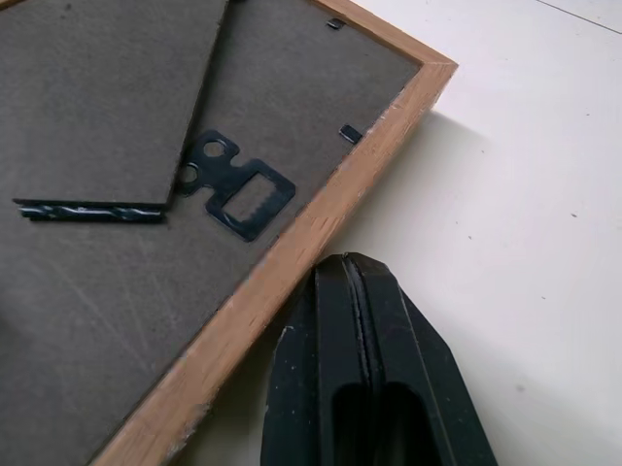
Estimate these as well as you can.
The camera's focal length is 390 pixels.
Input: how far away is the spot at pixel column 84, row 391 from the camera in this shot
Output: 71 millimeters
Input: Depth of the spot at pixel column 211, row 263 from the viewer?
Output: 85 millimeters
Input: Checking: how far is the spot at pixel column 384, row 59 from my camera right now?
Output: 123 millimeters
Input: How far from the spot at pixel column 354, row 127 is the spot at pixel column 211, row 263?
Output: 56 millimeters
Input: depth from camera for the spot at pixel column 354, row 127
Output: 109 millimeters
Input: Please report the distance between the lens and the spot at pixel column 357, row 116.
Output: 111 millimeters
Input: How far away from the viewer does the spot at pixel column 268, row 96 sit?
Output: 113 millimeters
